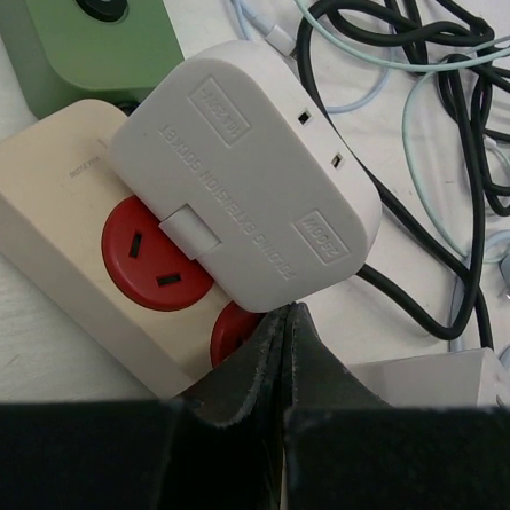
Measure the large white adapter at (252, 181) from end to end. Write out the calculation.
Real size ≈ 6.4 cm
Endpoints: (168, 77), (334, 283)
Size in the image = √((334 − 168)² + (283 − 77)²) = 265 px
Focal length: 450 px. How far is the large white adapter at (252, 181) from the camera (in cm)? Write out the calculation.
Depth = focal length × real size / size in the image = 450 × 6.4 / 265 = 10.9 cm
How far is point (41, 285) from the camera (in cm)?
12.6
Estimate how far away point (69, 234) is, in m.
0.114
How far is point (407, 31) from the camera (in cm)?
27.6
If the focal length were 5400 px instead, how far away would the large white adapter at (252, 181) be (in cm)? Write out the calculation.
Depth = focal length × real size / size in the image = 5400 × 6.4 / 265 = 130.4 cm
